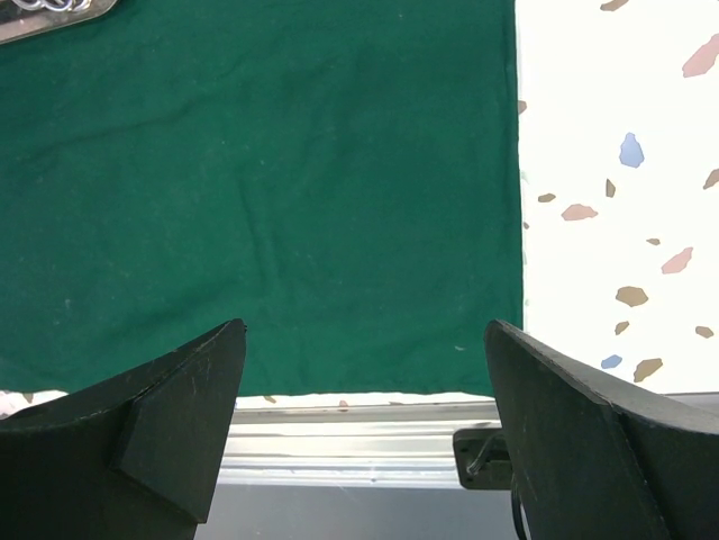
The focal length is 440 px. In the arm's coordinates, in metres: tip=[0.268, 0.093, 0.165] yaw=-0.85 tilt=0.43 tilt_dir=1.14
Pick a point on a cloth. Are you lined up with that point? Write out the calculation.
Cloth: pixel (293, 168)
Going straight down, the gripper lands at: (411, 195)
Offset right in the image ≈ -0.077 m
Offset up in the image ≈ 0.013 m
Image right, in the arm's axes = (cos(yaw), sin(yaw)) = (cos(-0.85), sin(-0.85)) = (0.660, -0.751)
Image up, in the arm's axes = (-sin(yaw), cos(yaw)) = (0.751, 0.660)
Move = offset right · image right + offset up · image up = -0.077 · (0.660, -0.751) + 0.013 · (0.751, 0.660) = (-0.041, 0.066) m
Goal = tip + move = (0.268, 0.093) + (-0.041, 0.066) = (0.227, 0.159) m
Distance to move = √((-0.041)² + 0.066²) = 0.078 m
Lined up (within 0.02 m)? 0.078 ≥ 0.02, so no
